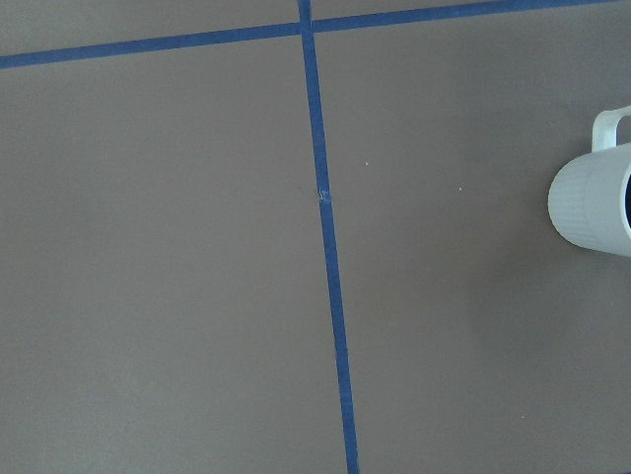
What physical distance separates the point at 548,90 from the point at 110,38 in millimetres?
356

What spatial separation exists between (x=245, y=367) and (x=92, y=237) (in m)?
0.165

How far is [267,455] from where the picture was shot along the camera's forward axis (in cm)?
38.3

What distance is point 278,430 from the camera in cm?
38.3

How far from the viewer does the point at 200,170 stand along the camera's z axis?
37.3cm

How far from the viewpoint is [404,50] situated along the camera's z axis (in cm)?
36.9

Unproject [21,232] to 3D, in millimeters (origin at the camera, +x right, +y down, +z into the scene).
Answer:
(-242, -6, 375)

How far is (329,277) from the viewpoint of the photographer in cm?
37.8

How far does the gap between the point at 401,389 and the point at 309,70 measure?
27.2cm

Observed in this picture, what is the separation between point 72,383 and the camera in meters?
0.380

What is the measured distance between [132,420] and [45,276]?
138mm

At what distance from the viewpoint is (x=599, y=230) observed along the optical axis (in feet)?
1.021

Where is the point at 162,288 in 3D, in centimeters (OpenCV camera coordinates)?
(-12.7, 4.0, 37.8)

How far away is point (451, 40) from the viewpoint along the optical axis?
369 mm

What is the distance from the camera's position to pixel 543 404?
38.3cm

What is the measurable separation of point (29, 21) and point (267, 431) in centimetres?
38.6

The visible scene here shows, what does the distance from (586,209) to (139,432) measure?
0.387 m

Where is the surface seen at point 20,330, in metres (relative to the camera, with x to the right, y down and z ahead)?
(-0.245, 0.075, 0.378)
